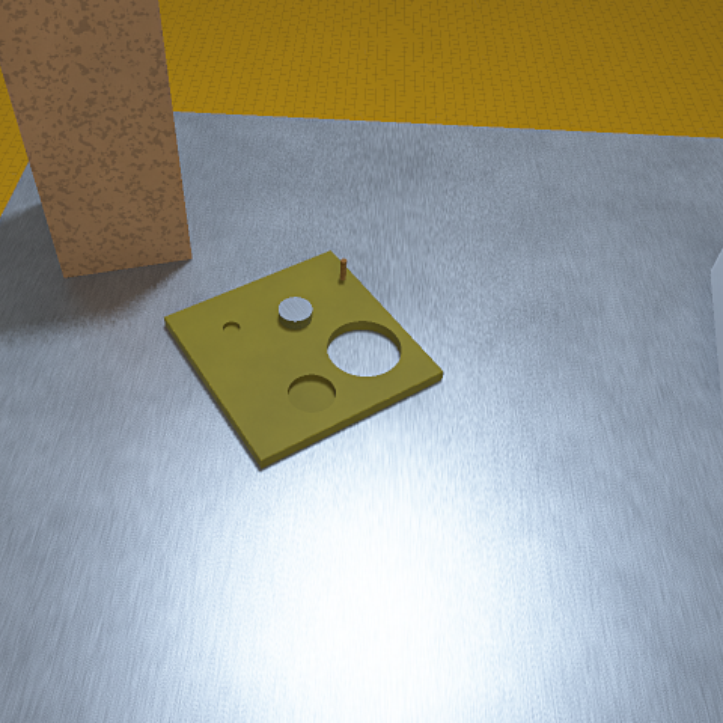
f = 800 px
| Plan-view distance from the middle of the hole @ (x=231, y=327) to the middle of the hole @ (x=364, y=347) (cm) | 9 |
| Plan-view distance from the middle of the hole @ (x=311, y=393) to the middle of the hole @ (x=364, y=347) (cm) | 5 |
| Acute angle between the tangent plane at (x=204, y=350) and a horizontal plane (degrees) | 0 |
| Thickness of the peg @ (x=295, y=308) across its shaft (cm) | 2 |
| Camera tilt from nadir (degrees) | 41 |
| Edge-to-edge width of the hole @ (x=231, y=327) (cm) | 1 |
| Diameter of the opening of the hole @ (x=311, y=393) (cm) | 3 |
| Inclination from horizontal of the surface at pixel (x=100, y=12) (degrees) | 90 |
